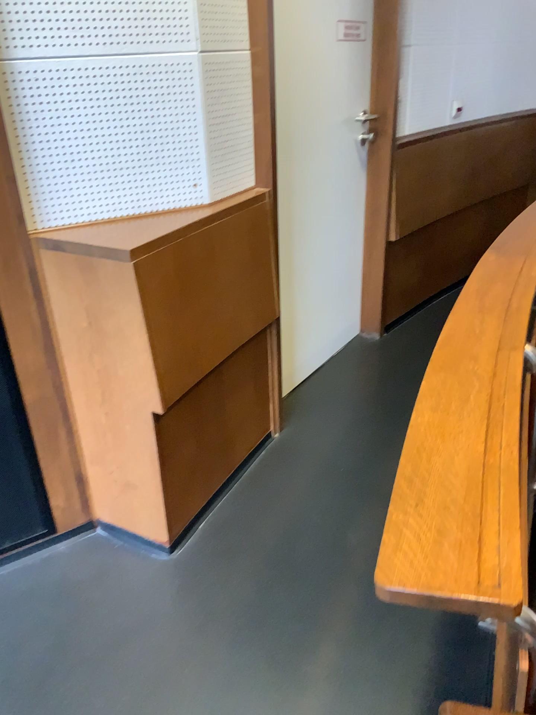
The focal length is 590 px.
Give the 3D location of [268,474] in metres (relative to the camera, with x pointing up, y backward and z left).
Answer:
(-0.41, -1.97, 0.00)

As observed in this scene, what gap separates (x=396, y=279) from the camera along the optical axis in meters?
2.90

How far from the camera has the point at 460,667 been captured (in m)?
1.35

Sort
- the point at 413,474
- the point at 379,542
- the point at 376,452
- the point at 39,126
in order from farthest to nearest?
the point at 376,452 → the point at 39,126 → the point at 413,474 → the point at 379,542

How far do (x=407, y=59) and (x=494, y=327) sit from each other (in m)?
1.87

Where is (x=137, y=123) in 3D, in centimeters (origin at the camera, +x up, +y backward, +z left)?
(55, -144, 32)

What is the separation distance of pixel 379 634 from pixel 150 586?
1.96 feet

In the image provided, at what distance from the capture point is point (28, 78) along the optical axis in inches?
50.7

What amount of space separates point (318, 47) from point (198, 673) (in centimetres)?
194

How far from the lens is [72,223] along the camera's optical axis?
1455mm

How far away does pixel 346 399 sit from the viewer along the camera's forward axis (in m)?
2.37

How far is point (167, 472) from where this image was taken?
1627mm

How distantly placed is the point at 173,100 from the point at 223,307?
54cm

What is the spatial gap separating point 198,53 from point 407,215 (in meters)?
1.53

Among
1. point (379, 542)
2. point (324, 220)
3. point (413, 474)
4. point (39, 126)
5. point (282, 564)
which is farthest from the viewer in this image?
point (324, 220)

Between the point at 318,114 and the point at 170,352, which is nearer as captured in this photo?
the point at 170,352

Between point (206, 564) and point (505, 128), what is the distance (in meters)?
2.86

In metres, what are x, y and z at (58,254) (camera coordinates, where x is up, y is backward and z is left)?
(0.22, -1.39, 0.49)

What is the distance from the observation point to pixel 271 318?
6.44 ft

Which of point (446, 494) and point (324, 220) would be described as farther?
point (324, 220)

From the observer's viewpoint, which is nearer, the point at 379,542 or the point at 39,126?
the point at 379,542

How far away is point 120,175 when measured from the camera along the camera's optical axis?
1471 millimetres

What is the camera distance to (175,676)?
1333 millimetres
